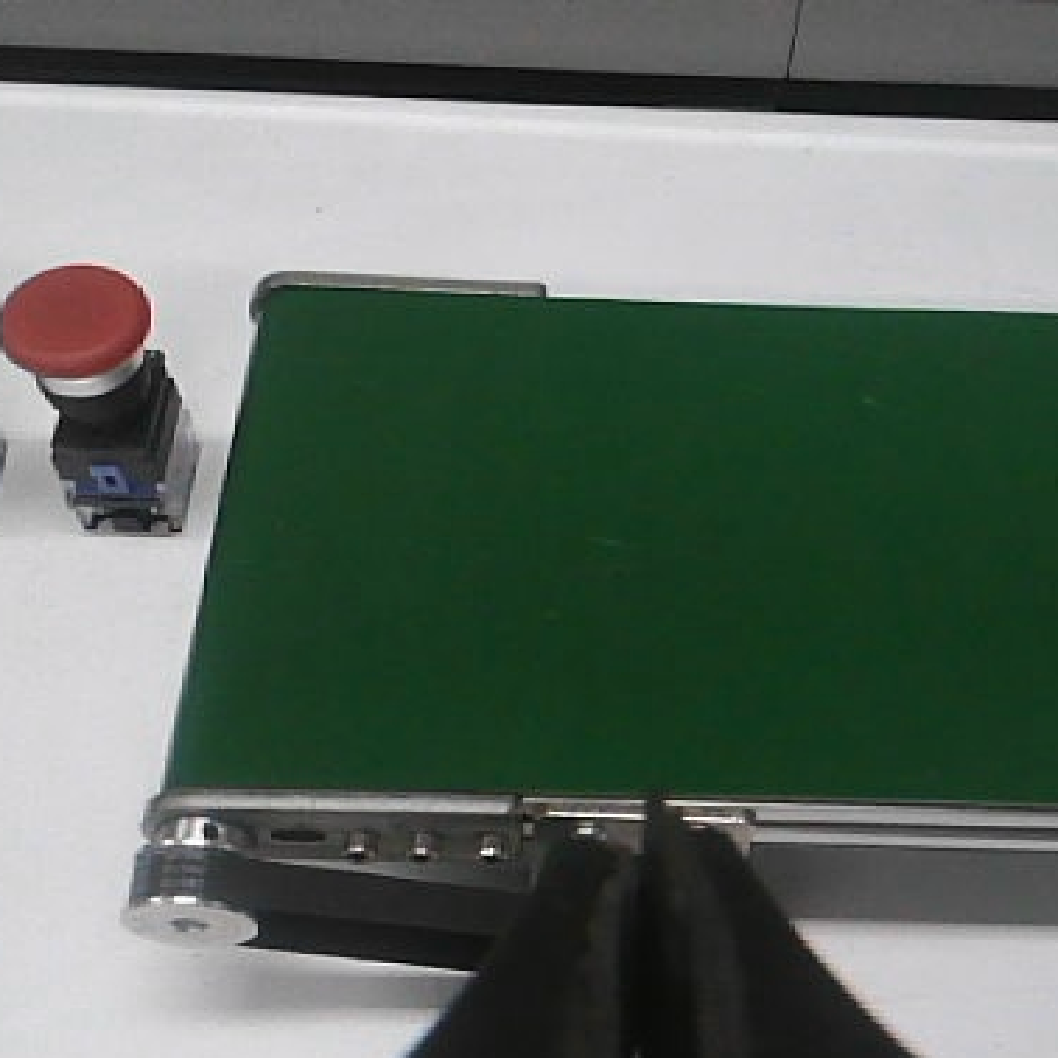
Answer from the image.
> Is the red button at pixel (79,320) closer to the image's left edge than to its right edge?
Yes.
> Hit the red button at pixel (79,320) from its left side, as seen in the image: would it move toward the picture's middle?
Yes.
